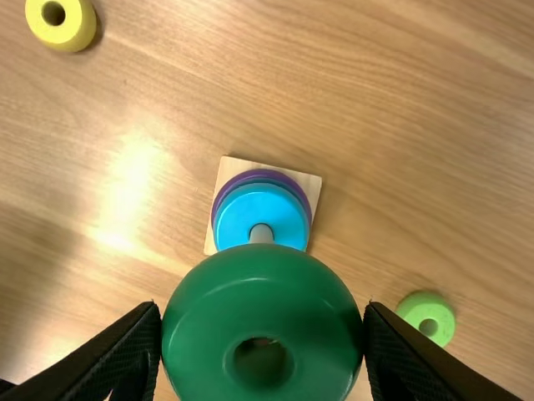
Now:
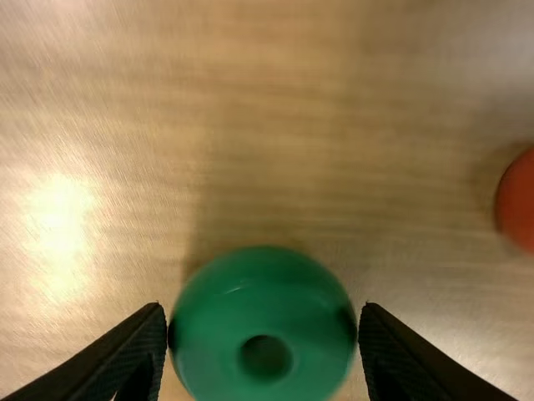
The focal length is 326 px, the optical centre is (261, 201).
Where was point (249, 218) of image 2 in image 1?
[487, 170]
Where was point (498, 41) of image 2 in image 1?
out of view
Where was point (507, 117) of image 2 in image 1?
out of view
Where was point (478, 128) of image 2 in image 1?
out of view
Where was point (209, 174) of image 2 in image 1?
[480, 149]
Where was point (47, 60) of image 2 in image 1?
[447, 96]
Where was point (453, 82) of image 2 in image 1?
out of view
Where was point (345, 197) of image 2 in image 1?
[524, 173]
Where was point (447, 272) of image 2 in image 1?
out of view
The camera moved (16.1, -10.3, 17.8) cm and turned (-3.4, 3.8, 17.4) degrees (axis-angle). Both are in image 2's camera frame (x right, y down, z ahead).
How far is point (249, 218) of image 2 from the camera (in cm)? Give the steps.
In image 1: (487, 170)
Lens distortion: small
Without the rotation = (487, 170) rotated by (3.4, -3.8, -17.4) degrees = (438, 91)
Disparity in x = 438 − 249 = 189 px
Pixels from centre = 438 − 261 = 177 px
Depth = (focal length × move right − pixels from centre × move ahead) / disparity = (326 × 16.1 − 177 × 17.8) / 189 = (5248.6 − 3150.6) / 189 = 2098 / 189 = 11.1 cm
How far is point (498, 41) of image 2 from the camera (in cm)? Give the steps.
In image 1: out of view, so can't triangulate
Depth ≈ 10.2 cm
